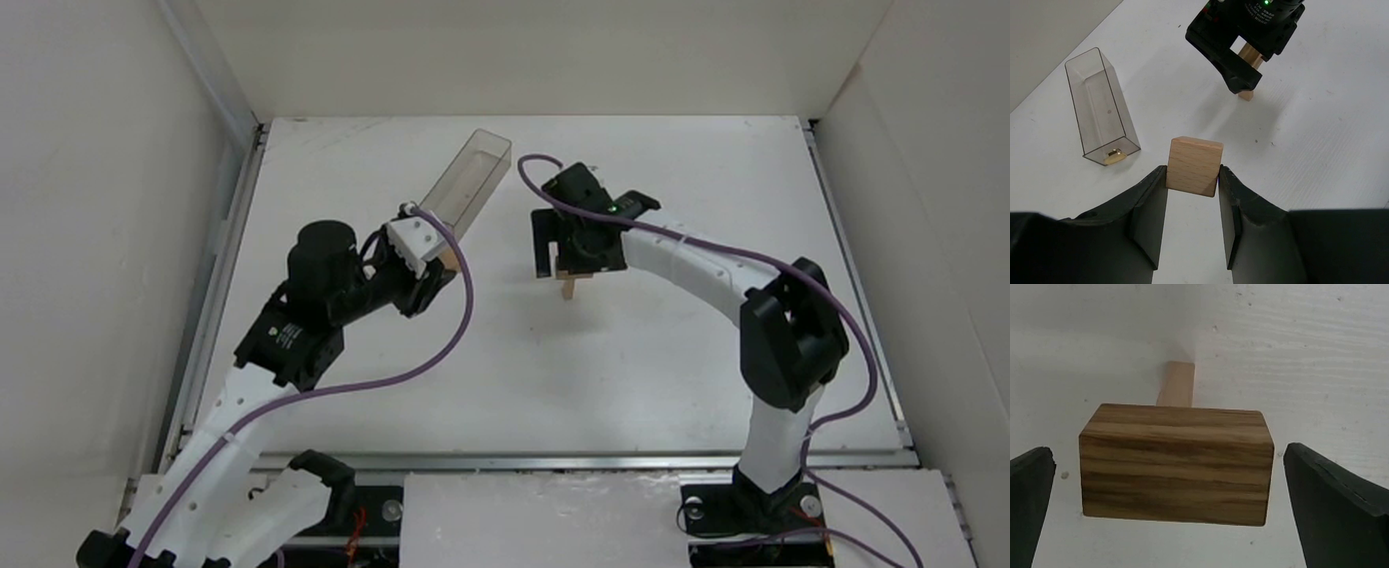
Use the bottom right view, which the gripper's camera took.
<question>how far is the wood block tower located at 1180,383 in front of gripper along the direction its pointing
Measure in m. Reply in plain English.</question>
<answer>Measured along the approach axis, the fingertips are short of the wood block tower located at 1180,383 by 0.055 m.</answer>
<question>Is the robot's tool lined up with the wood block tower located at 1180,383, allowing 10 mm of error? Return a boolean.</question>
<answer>false</answer>
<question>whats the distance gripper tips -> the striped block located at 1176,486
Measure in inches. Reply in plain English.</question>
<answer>The striped block located at 1176,486 is located 0.9 in from the end effector's fingertips.</answer>
